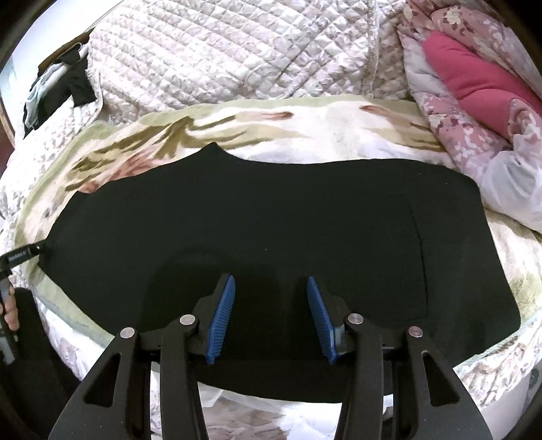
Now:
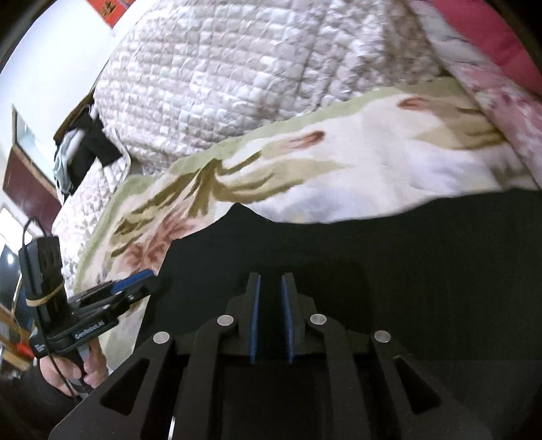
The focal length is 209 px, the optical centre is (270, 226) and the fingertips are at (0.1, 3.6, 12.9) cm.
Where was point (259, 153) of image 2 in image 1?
[233, 117]
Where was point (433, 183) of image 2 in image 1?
[374, 154]
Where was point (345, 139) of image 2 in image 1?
[309, 121]
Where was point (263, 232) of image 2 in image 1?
[233, 165]
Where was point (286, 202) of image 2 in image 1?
[253, 152]
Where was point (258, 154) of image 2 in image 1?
[232, 117]
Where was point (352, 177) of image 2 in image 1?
[311, 144]
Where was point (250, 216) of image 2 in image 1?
[224, 153]
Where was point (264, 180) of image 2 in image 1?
[235, 136]
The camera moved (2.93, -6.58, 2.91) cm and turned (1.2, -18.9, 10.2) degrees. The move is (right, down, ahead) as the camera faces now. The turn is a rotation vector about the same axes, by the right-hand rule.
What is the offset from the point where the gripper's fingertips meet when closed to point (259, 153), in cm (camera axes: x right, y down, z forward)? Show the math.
In image 1: (233, 117)
Lens distortion: too large to triangulate
Estimated depth ≈ 29.9 cm
Right of the camera ≈ -1.6 cm
Down from the camera ≈ -11.0 cm
From the fingertips = (right, down, depth) - fingertips = (-1.6, -11.0, 29.9) - (0.1, 3.6, 12.9) = (-1.7, -14.6, 17.0) cm
Would the fingertips close on that exact spot? no
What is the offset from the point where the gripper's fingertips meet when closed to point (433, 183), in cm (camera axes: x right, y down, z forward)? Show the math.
In image 1: (374, 154)
Lens distortion: too large to triangulate
Estimated depth ≈ 12.7 cm
Right of the camera ≈ 13.2 cm
Down from the camera ≈ -3.5 cm
From the fingertips = (right, down, depth) - fingertips = (13.2, -3.5, 12.7) - (0.1, 3.6, 12.9) = (13.1, -7.1, -0.2) cm
Would the fingertips close on that exact spot? no
